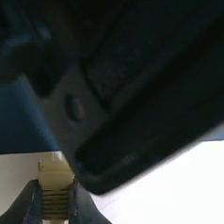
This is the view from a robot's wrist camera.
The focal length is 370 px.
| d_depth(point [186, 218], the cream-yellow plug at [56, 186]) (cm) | 5.0 |
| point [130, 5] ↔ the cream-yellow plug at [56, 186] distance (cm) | 10.1 |
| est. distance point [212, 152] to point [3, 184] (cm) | 9.2 |
